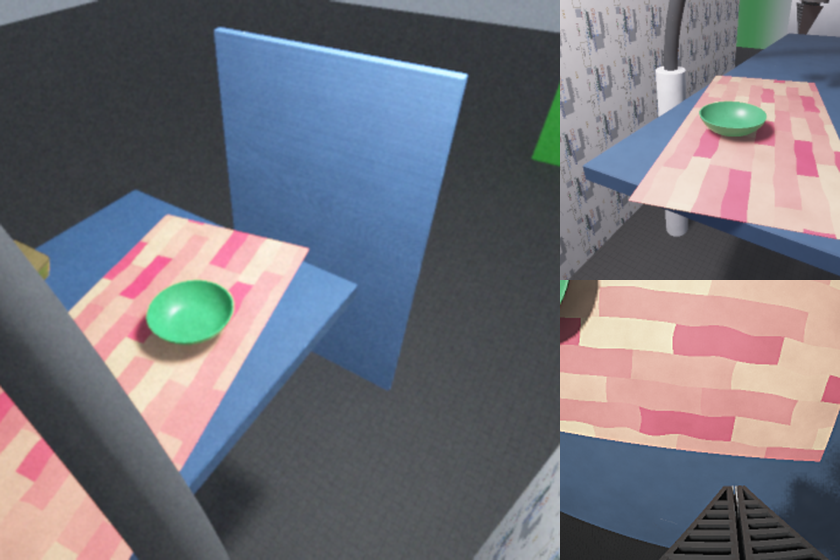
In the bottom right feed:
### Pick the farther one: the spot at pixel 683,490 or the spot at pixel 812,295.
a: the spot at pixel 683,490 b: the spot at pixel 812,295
a

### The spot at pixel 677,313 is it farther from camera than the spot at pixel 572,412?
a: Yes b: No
b

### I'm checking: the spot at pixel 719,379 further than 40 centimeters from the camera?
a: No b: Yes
a

